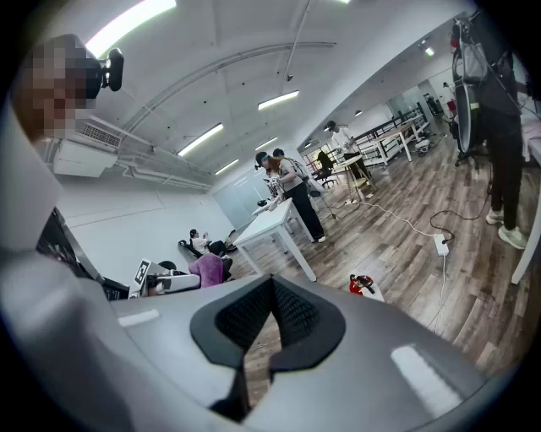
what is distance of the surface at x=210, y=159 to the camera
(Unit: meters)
About 5.158 m
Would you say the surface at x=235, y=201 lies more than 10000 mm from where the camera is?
Nope
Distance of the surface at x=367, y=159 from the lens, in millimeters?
About 3365 mm
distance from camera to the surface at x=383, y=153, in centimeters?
About 260.6 cm
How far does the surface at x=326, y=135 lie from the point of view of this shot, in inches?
About 205.8 in
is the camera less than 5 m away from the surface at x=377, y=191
Yep
